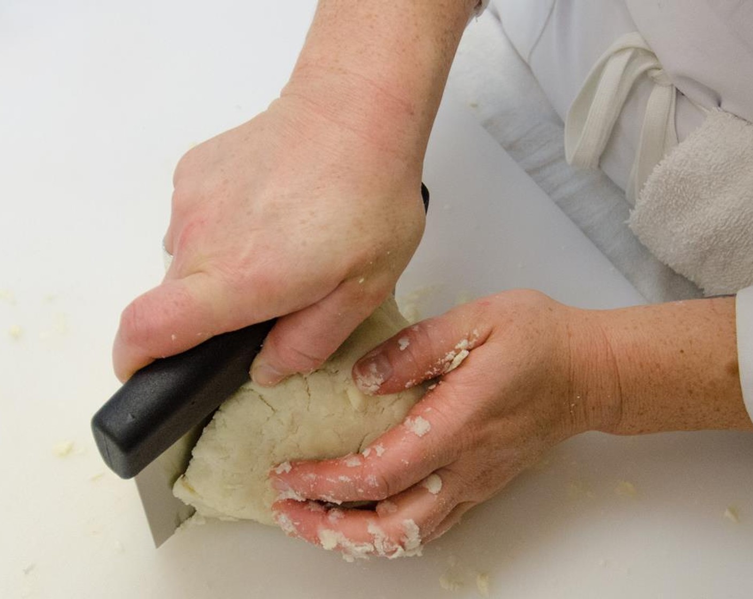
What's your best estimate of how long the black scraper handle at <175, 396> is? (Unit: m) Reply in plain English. Tip to tip, the black scraper handle at <175, 396> measures about 0.156 metres.
